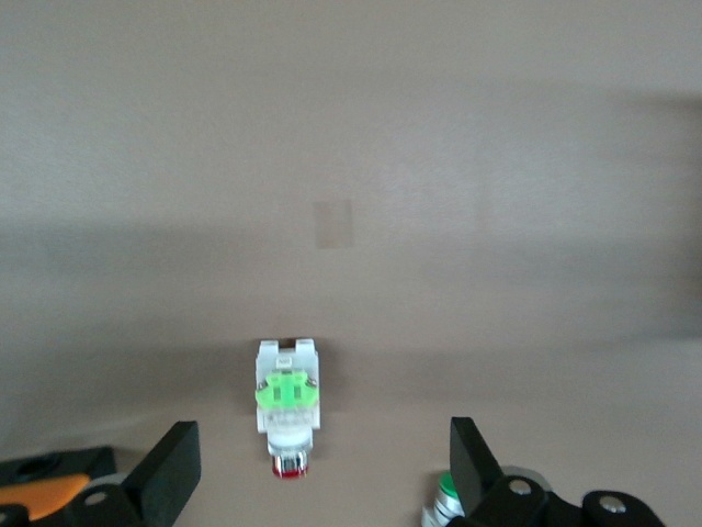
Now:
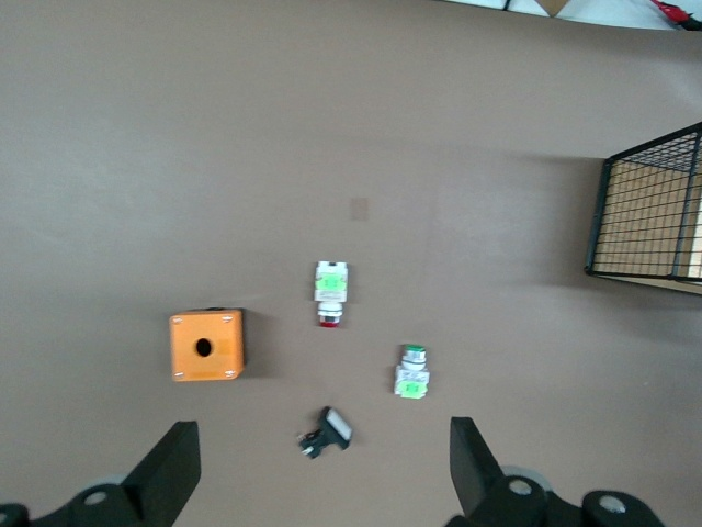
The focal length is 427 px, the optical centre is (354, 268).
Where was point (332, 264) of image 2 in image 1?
[287, 345]
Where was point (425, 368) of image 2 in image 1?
hidden
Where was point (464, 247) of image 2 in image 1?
[538, 283]
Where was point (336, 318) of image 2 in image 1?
[302, 460]
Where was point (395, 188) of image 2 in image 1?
[404, 176]
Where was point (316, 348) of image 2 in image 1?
[270, 502]
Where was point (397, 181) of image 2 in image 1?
[408, 162]
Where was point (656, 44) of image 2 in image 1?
out of view
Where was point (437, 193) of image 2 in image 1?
[486, 182]
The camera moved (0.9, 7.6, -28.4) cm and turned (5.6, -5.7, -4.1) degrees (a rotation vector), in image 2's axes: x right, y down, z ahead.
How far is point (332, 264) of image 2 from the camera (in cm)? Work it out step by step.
Same point in image 1: (287, 345)
Lens distortion: small
With the camera's turn undone = (287, 345) rotated by (-5.6, 5.7, 4.1) degrees = (322, 384)
Disparity in y = 384 - 264 = 120 px
Pixels from centre = 384 - 268 = 116 px
Depth = (focal length * move down - pixels from centre * move ahead) / disparity = (427 * 7.6 - 116 * (-28.4)) / 120 = (3245.2 - (-3294.4)) / 120 = 6539.6 / 120 = 54.5 cm
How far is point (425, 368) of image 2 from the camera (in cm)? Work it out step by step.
Same point in image 1: hidden, so can't triangulate
Depth ~ 56.2 cm
